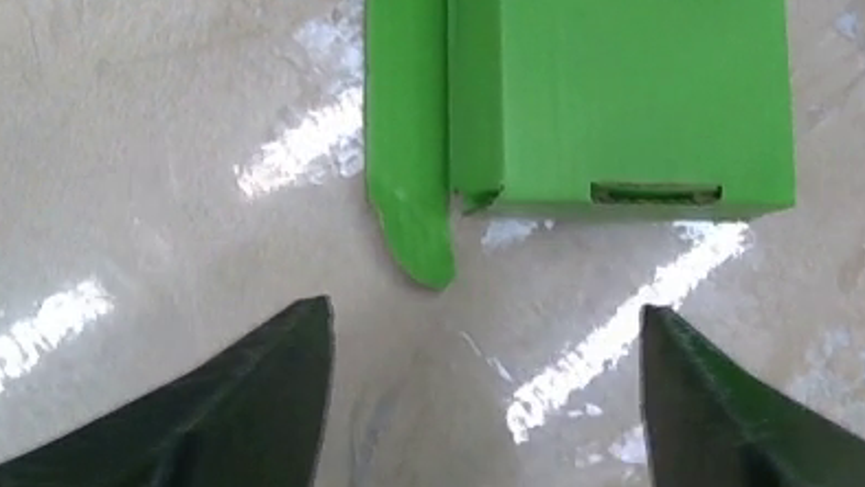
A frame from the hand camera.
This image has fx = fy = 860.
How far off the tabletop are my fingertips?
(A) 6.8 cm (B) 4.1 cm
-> A
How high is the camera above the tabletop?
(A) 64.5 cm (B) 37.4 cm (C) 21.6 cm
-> C
